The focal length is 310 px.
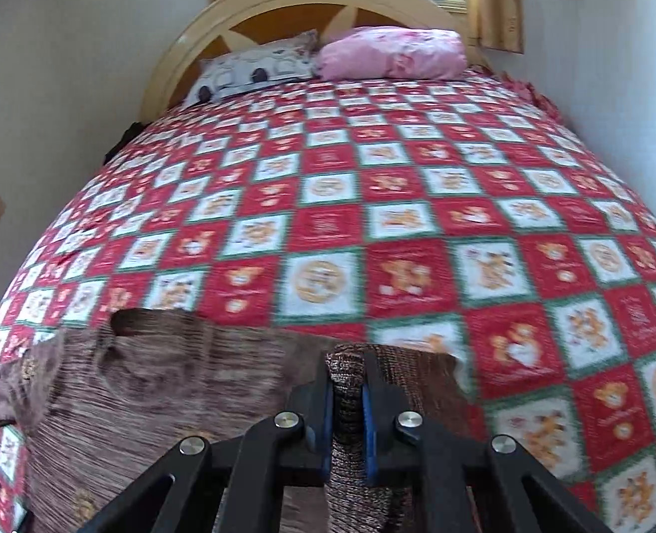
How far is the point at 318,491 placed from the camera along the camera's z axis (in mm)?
168

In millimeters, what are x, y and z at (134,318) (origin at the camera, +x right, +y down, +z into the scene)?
(-236, 60, 316)

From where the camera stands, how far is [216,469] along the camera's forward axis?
6.1cm

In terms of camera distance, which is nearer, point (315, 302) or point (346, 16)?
point (315, 302)

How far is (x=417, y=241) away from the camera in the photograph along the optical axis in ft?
1.132

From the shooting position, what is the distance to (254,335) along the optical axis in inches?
10.92

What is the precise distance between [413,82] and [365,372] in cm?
106.2

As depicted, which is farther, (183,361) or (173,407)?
(183,361)

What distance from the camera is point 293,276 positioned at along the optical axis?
0.332 meters

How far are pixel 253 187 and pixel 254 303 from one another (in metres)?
0.254

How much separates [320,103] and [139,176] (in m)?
0.530

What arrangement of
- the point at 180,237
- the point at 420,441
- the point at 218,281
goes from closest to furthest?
1. the point at 420,441
2. the point at 218,281
3. the point at 180,237

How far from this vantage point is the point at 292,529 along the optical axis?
0.499 feet

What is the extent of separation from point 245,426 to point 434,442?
19.8cm

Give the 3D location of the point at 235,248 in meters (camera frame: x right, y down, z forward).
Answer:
(-0.121, -0.025, 0.389)

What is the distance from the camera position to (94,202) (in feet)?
2.172

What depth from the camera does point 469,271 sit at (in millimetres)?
307

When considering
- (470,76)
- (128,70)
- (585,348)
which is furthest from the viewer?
(128,70)

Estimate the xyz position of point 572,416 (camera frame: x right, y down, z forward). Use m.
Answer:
(0.208, 0.126, 0.177)

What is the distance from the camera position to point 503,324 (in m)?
0.256

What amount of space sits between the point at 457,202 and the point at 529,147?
0.294 meters

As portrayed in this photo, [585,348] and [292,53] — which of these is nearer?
[585,348]

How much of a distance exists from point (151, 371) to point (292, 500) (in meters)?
0.197
